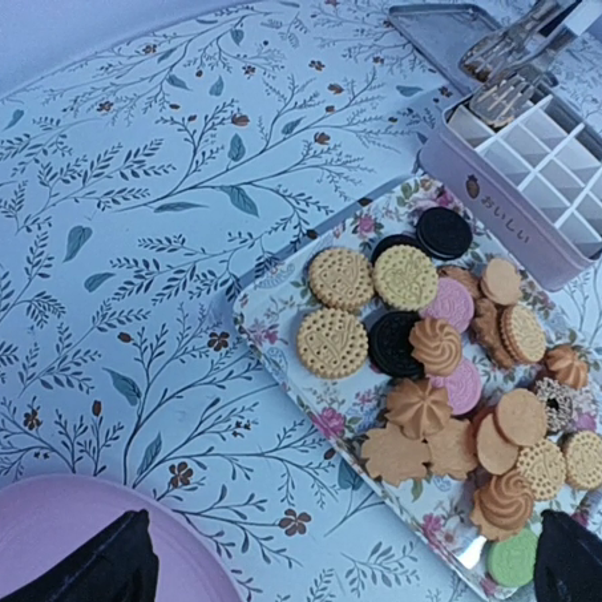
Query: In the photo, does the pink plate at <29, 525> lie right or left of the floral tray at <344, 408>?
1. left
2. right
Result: 1. left
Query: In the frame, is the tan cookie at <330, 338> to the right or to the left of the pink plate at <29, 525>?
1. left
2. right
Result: 2. right
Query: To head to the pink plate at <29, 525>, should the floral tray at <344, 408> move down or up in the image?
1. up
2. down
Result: 2. down
